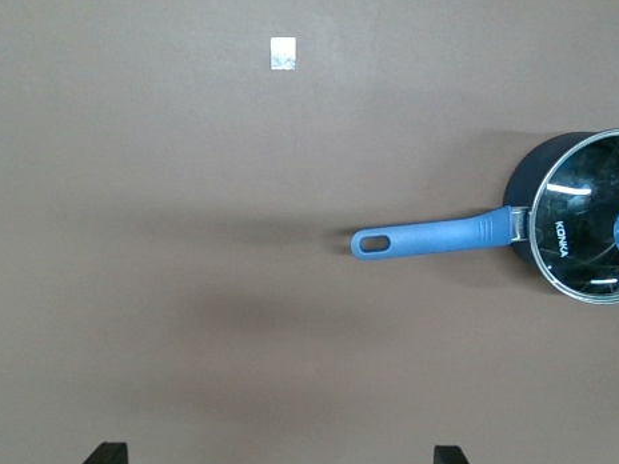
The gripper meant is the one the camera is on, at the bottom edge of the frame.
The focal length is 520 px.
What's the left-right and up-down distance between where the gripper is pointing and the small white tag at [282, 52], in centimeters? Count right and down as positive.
(-2.5, -23.8)
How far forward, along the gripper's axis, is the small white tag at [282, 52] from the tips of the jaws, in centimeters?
37.8
